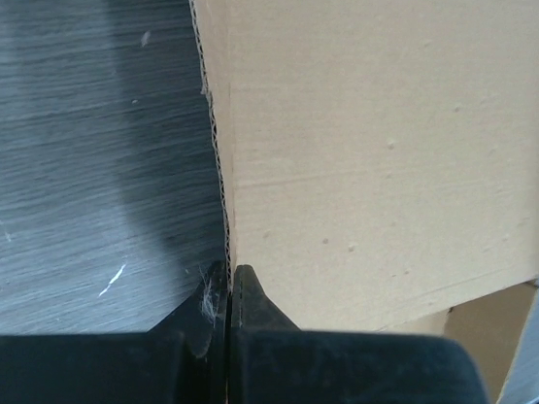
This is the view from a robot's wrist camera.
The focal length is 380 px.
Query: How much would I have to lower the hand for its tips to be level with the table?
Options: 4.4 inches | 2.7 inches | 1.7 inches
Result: 2.7 inches
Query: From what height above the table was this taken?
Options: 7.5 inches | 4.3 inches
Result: 7.5 inches
